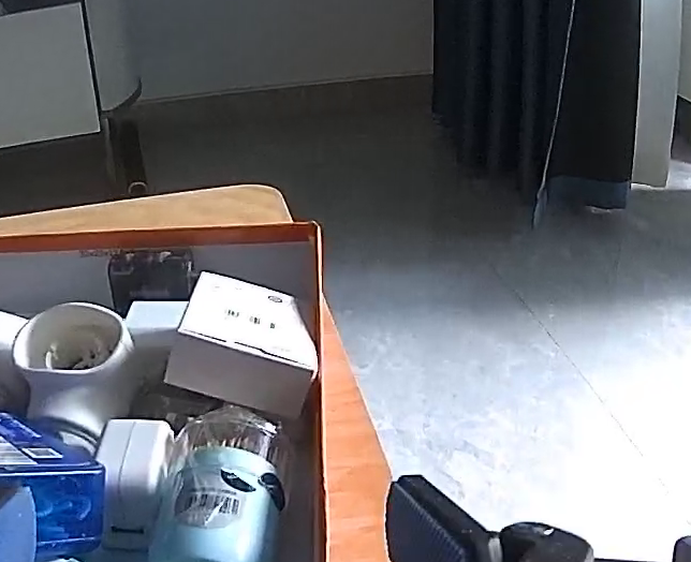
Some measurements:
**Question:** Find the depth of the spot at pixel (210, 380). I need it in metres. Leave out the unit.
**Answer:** 0.32

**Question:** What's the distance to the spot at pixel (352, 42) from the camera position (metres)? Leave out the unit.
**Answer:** 1.79

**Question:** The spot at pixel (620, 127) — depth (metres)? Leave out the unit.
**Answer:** 1.29

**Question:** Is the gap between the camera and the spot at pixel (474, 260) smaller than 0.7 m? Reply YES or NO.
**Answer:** NO

